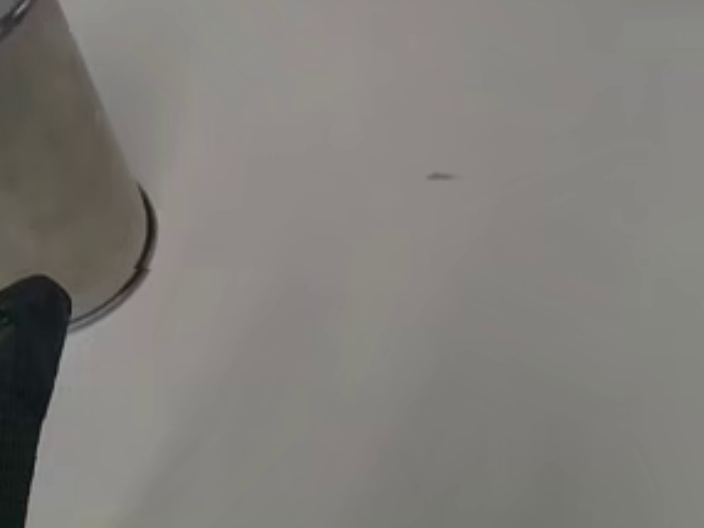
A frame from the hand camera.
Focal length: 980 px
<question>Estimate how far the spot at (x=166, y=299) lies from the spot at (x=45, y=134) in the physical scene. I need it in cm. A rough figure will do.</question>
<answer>5cm</answer>
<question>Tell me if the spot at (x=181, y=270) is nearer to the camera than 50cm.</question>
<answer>Yes</answer>
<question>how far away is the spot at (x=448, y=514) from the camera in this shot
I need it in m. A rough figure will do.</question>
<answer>0.20m</answer>
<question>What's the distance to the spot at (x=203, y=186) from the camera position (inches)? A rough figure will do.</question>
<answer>10in</answer>
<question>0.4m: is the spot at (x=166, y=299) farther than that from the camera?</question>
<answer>No</answer>
